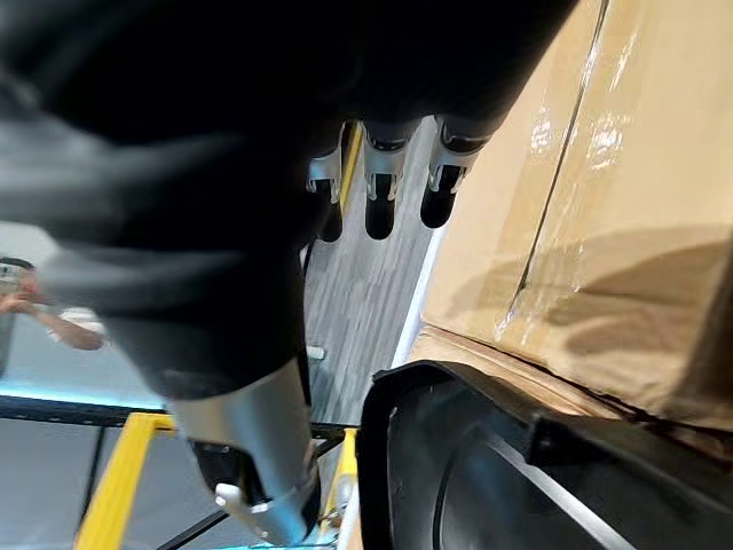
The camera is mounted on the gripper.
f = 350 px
Operator: Determine whether point <84, 190> is positioned farther from the camera than point <648, 311>.
Robot: no
Operator: In this photo, does point <652, 293> lie less than 30 cm from the point the shot was taken from?
Robot: yes
Operator: How far is point <686, 513> from where the picture was taken? Round it.
Robot: 10 cm
Operator: How far from the camera would you say point <44, 169> is? Round it.
Robot: 5 cm
Operator: please estimate depth for point <238, 251>
Round it.
Robot: 6 cm
Operator: How far does the camera sit from point <155, 378>? Round it.
Robot: 8 cm
